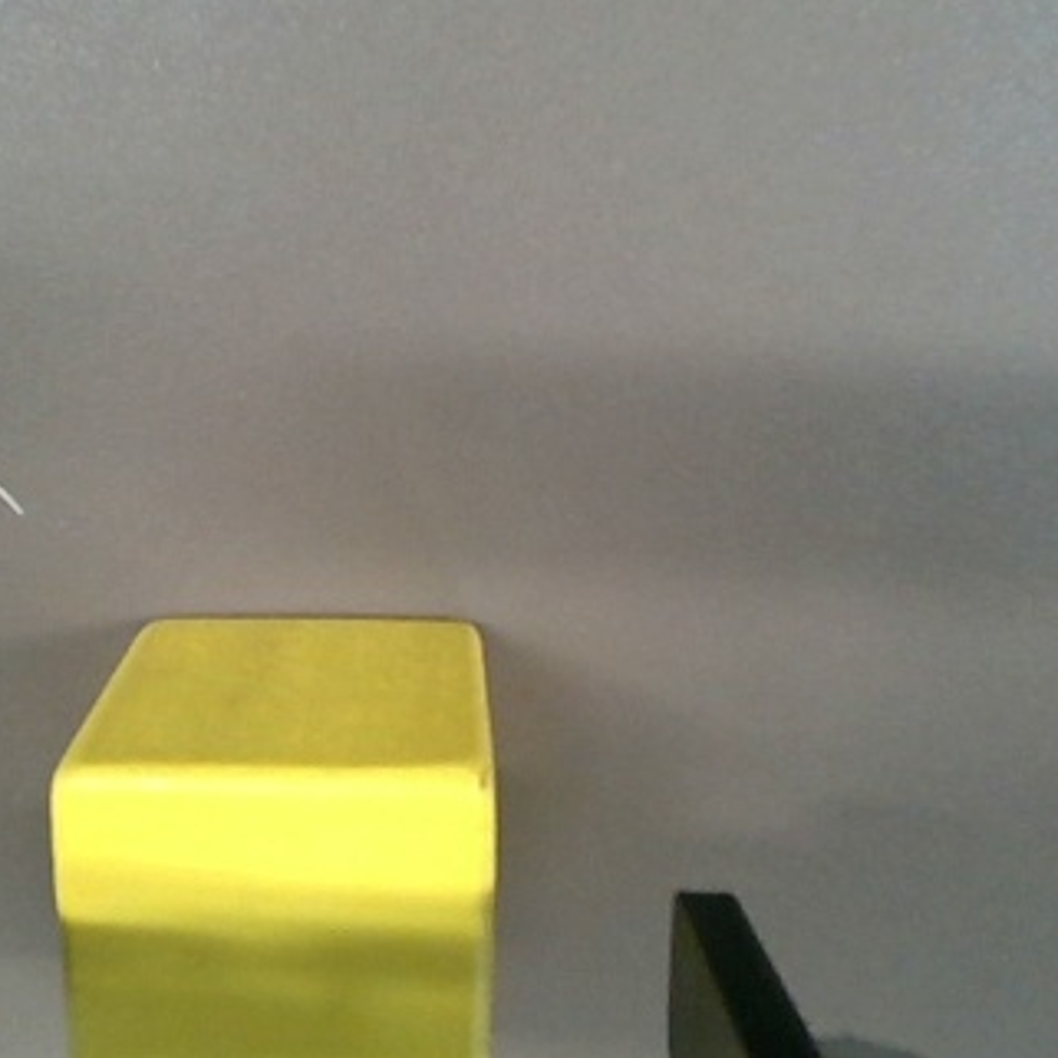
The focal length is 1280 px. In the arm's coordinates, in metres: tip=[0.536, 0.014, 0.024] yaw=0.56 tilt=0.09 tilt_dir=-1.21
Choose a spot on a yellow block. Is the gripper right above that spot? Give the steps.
Yellow block: pixel (278, 901)
Going straight down, the gripper lands at: (329, 930)
Offset right in the image ≈ -0.004 m
Offset up in the image ≈ 0.016 m
Image right, in the arm's axes = (cos(yaw), sin(yaw)) = (cos(0.56), sin(0.56)) = (0.847, 0.531)
Image up, in the arm's axes = (-sin(yaw), cos(yaw)) = (-0.531, 0.847)
Move = offset right × image right + offset up × image up = -0.004 × (0.847, 0.531) + 0.016 × (-0.531, 0.847) = (-0.012, 0.011) m
Goal = tip + move = (0.536, 0.014) + (-0.012, 0.011) = (0.524, 0.025) m
Length of the move = √((-0.012)² + 0.011²) = 0.016 m
Lined up (within 0.02 m)? 0.016 < 0.02, so yes
